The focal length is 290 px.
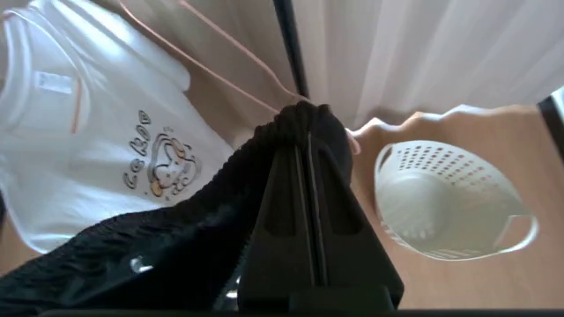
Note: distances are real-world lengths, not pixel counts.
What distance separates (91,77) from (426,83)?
39.88 inches

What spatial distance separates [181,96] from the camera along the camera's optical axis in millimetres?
685

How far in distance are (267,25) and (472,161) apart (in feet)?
2.505

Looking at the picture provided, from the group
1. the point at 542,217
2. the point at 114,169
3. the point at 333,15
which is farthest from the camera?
the point at 542,217

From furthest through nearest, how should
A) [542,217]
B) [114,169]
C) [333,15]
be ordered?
[542,217], [333,15], [114,169]

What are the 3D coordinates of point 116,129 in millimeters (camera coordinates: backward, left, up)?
(-515, 293, 51)

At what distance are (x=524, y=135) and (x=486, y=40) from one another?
536mm

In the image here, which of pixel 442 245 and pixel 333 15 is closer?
pixel 333 15

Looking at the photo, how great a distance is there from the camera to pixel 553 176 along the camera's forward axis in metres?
1.051

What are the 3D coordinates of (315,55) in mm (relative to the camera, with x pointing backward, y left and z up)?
(-865, -109, 310)

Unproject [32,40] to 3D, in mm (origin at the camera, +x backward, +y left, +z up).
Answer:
(-385, 333, 158)

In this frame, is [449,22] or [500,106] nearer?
[449,22]

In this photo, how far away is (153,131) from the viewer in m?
0.600

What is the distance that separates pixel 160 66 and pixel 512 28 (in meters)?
0.931

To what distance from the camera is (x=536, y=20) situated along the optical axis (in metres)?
0.761

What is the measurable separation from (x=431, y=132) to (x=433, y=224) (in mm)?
392

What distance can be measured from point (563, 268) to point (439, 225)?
1.419 feet

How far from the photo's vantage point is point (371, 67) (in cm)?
93.4

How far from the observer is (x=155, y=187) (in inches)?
26.20

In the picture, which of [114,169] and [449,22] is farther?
[449,22]

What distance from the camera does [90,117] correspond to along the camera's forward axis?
466mm

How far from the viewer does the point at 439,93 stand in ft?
3.541

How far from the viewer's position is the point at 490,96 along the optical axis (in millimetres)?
1089
